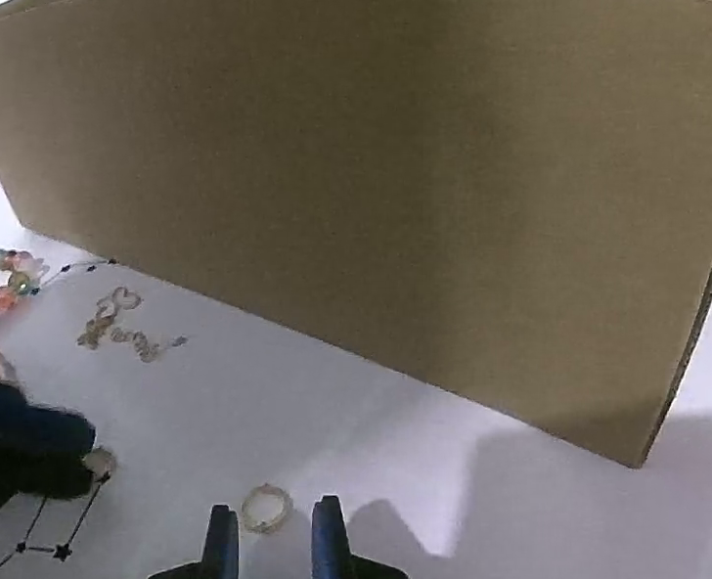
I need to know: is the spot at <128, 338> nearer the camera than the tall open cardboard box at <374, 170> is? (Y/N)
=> N
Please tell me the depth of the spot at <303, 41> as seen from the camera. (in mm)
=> It's roughly 113 mm from the lens.
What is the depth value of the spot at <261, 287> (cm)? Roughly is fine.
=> It's 18 cm away.
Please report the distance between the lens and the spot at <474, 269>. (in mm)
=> Around 129 mm.
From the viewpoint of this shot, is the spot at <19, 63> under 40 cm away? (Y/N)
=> Y
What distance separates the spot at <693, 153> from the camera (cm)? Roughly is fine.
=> Maybe 9 cm.
